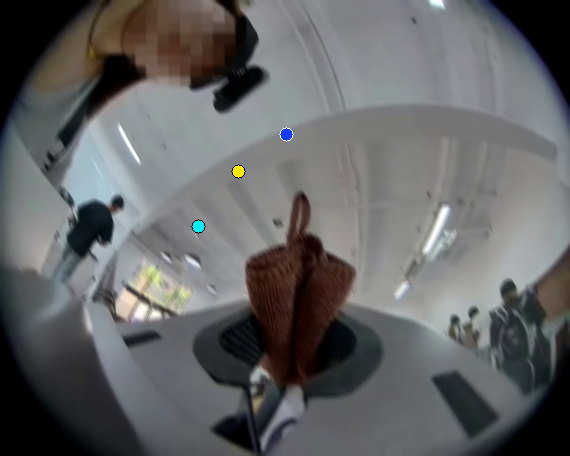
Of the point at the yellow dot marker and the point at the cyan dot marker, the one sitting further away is the point at the cyan dot marker.
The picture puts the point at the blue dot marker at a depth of 0.83 m.
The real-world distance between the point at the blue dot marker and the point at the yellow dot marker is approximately 0.56 m.
